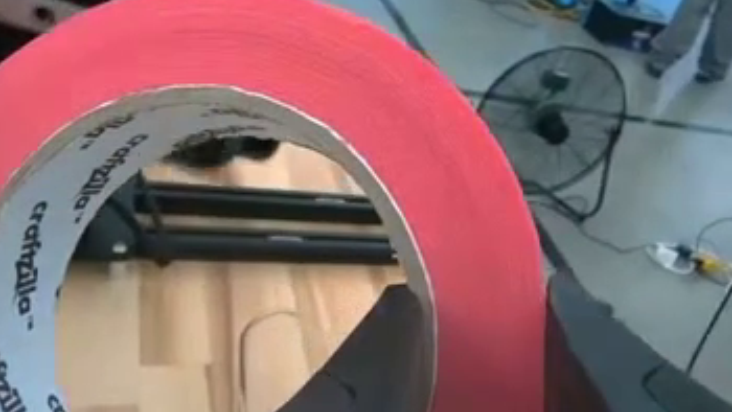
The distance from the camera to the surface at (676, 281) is 2287 millimeters.
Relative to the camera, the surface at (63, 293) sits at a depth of 479 millimeters.
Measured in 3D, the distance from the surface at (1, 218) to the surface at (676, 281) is 2461 millimeters.
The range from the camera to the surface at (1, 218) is 118 millimeters.
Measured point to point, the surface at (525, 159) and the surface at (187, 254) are 1904 millimeters apart.
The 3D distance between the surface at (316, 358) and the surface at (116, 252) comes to 161 millimeters.
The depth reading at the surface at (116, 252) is 490 millimeters.
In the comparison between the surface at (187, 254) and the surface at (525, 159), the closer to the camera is the surface at (187, 254).
